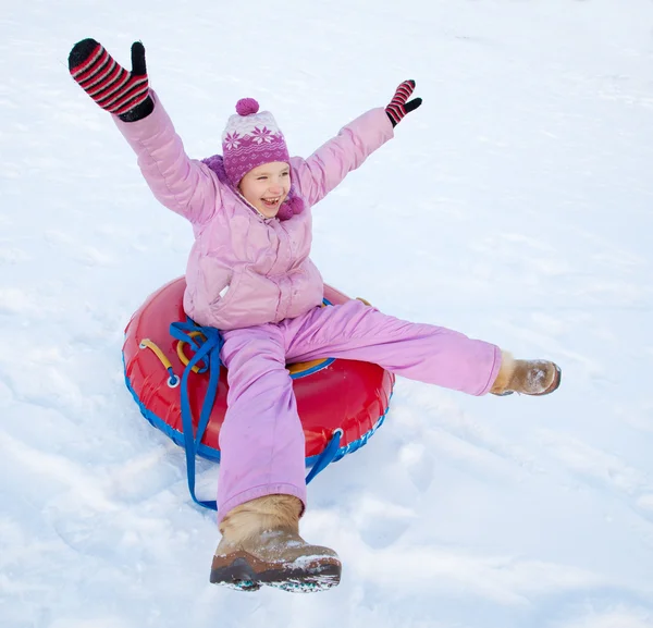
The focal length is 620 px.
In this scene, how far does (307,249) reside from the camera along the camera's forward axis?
2260 millimetres

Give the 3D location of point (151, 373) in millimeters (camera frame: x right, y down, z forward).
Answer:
(-581, 199, 2076)

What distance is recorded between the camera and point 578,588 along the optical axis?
73.9 inches

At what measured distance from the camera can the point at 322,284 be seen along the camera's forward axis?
7.91 feet

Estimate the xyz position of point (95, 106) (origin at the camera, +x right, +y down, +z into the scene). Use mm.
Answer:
(-1779, -1599, 4801)

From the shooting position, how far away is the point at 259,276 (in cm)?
211

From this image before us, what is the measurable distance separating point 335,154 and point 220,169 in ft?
1.77

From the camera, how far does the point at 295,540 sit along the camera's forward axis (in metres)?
1.48

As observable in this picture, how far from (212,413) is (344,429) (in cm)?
42

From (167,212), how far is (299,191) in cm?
148

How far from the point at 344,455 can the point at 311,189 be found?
1.01m

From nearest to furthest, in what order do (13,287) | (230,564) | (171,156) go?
1. (230,564)
2. (171,156)
3. (13,287)

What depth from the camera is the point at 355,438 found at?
6.71 feet

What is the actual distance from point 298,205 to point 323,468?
913 millimetres

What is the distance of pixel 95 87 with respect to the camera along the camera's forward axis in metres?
1.57

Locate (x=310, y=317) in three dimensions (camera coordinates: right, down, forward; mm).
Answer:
(-57, 12, 2264)

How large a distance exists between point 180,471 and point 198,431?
0.21 metres

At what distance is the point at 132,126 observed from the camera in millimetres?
1709

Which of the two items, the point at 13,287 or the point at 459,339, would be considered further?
the point at 13,287

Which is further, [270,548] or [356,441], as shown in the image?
[356,441]

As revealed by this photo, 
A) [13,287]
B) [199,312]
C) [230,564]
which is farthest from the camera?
[13,287]

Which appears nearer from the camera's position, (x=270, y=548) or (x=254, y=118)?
(x=270, y=548)

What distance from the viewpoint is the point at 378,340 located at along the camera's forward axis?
2189mm
